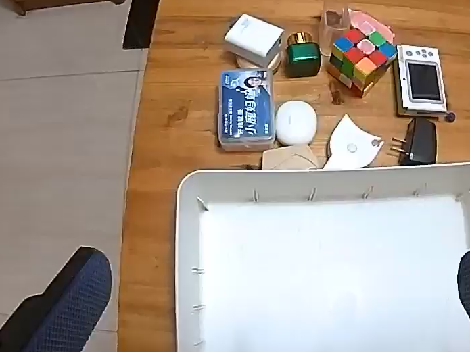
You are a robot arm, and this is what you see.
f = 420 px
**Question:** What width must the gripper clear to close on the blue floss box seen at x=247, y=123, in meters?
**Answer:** about 0.056 m

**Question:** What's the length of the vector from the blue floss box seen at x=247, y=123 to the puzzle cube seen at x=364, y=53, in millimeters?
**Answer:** about 148 mm

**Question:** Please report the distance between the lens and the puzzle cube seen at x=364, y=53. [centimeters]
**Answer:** about 44.2 cm

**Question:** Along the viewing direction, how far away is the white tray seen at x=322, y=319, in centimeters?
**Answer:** about 38.6 cm

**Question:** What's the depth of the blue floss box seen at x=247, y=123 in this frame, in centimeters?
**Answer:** about 42.8 cm

